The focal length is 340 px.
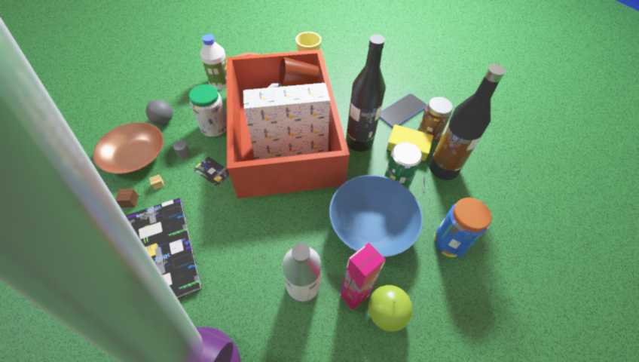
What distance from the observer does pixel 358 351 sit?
621 mm

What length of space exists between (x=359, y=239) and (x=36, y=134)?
639mm

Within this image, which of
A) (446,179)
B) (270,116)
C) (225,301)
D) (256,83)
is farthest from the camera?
(256,83)

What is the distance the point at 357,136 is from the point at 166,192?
0.484 meters

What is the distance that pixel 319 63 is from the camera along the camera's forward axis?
3.037ft

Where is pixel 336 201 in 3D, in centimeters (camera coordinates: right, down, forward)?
(3.8, 4.6, 74.7)

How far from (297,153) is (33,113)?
70.0cm

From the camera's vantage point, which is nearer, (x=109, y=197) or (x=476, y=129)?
(x=109, y=197)

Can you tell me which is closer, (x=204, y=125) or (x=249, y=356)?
(x=249, y=356)

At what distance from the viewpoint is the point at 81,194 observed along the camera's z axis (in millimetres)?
198

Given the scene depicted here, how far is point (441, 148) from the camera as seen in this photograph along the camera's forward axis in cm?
78.8

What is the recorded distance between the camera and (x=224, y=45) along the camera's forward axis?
1144 mm

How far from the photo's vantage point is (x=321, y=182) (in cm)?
80.0

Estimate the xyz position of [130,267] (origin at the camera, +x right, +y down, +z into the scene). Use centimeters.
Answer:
(-14.5, 6.6, 25.9)

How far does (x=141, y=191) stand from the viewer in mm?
807

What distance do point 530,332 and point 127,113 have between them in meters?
1.105

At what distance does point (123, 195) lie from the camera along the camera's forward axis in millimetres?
763
